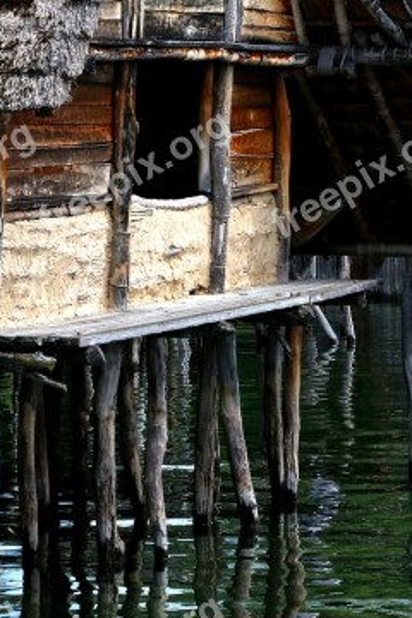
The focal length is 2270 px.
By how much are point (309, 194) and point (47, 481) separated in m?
3.80

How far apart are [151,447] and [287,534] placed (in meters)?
2.05

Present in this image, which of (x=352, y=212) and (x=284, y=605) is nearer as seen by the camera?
(x=284, y=605)

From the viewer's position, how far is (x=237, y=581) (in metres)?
16.0

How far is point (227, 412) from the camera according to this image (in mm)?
17462

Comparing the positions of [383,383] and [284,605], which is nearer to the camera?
[284,605]

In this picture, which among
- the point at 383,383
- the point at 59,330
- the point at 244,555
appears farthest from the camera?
the point at 383,383

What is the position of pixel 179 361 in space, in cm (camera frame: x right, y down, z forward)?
(-35, 68, 2949)

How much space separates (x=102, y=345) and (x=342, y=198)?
4.37 metres

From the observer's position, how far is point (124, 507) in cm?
1865

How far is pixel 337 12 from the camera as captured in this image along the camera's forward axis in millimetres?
18118

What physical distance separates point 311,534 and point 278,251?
95.7 inches

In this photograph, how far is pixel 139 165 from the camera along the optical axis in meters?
18.9

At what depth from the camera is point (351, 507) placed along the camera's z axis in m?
18.9

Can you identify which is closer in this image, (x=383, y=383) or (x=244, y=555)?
(x=244, y=555)

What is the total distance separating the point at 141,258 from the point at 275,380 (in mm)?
2616

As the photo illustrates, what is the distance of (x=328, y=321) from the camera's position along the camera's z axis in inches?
1354

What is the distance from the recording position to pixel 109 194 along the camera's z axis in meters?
15.9

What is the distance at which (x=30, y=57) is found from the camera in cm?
1376

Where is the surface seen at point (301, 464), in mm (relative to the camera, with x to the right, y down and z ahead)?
(886, 1445, 21214)

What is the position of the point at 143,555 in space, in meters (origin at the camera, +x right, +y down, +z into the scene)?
(-0.46, 1.80, 16.71)

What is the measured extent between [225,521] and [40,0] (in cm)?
555

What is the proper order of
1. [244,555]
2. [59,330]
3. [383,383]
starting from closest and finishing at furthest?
[59,330]
[244,555]
[383,383]
